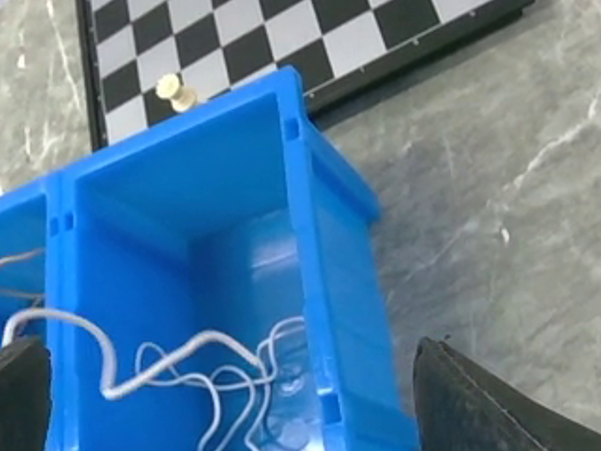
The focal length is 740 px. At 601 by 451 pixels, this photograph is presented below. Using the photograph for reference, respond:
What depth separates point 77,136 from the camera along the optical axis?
59.6cm

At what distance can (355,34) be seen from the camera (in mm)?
475

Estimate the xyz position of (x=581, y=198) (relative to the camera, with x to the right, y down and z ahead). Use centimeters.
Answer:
(14.7, -1.4, 39.6)

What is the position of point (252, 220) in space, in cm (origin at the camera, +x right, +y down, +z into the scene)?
(-3.2, -0.3, 47.9)

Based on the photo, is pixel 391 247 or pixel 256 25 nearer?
pixel 391 247

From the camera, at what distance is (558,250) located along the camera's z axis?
39.1 centimetres

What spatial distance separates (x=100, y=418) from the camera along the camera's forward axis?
0.37 metres

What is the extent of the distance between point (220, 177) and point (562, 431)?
0.35 m

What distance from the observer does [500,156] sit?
1.392ft

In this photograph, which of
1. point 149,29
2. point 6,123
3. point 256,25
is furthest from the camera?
point 6,123

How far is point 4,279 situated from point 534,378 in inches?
13.94

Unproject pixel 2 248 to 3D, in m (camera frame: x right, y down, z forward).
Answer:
(-0.195, 0.015, 0.471)

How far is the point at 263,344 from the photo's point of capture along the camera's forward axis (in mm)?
444

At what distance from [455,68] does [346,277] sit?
0.544 feet

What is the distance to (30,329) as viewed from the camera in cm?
53.3

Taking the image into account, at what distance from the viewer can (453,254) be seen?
0.42m

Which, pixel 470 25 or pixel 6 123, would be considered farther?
pixel 6 123

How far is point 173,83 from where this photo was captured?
460 millimetres

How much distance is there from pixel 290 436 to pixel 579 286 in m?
0.18

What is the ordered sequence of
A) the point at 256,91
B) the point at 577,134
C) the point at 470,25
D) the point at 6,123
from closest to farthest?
the point at 256,91, the point at 577,134, the point at 470,25, the point at 6,123

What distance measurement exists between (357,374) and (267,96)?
143 millimetres

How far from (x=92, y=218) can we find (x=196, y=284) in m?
0.10
